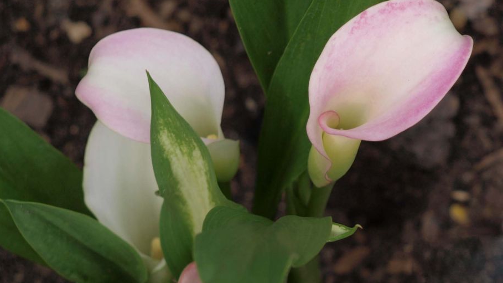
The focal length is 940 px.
* **the point at [402, 164] depth beyond the green leaf seen at [179, 179]:** 20 cm
* **spatial distance the point at [402, 164] to the green leaf seen at [179, 179]:** 24 cm
* **the point at [196, 58] distance from lens:** 37 cm
